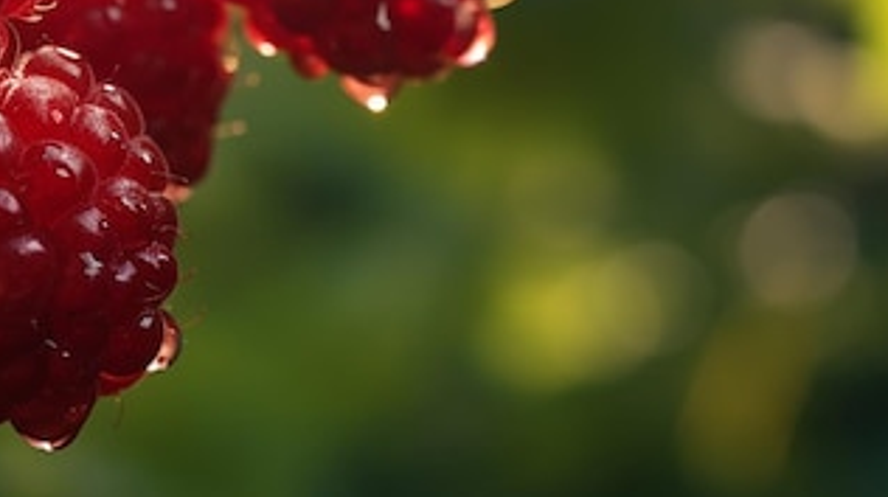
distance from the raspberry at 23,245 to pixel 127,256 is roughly 7 millimetres
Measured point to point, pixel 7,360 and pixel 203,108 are 36 millimetres apart.
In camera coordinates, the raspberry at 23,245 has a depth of 217 millimetres.
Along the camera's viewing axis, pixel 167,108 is 243 millimetres out.
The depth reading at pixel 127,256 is 219 millimetres.
